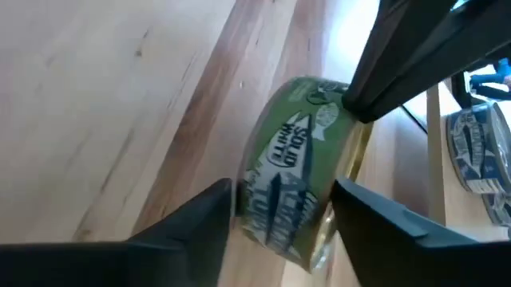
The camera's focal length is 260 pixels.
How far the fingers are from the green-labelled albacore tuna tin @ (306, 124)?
33 mm
